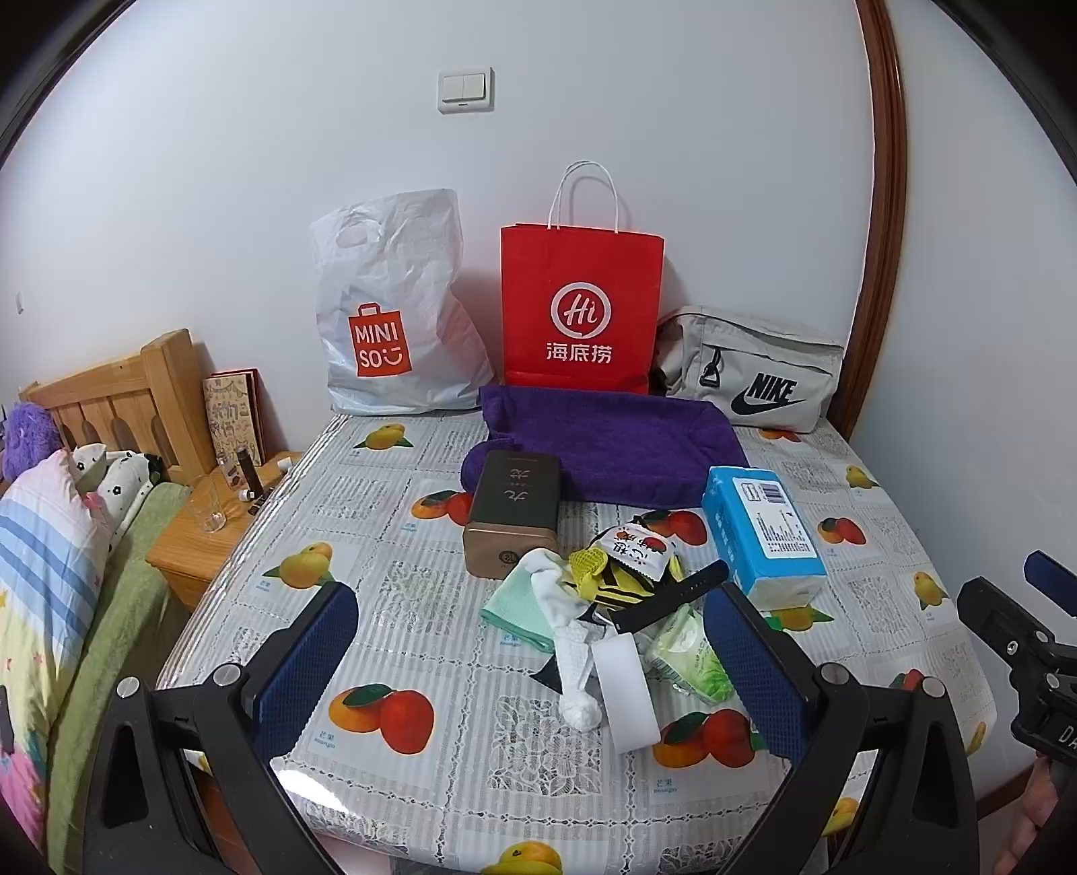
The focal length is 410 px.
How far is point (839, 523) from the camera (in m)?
0.434
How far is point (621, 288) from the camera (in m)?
0.533
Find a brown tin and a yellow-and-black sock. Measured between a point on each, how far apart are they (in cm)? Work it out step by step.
Brown tin: pixel (512, 515), depth ≈ 35.5 cm
Yellow-and-black sock: pixel (623, 583), depth ≈ 33.1 cm
Gap across the image ≈ 10.8 cm
Depth gap = 35.5 - 33.1 = 2.4 cm
Straight-line distance = √(gap across the image² + depth gap²) = √(10.8² + 2.4²) = 11.1 cm
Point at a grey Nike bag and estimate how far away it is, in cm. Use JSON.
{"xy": [754, 381], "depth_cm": 57.4}
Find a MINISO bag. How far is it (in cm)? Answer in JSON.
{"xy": [398, 310], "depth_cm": 48.1}
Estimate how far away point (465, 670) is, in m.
0.296
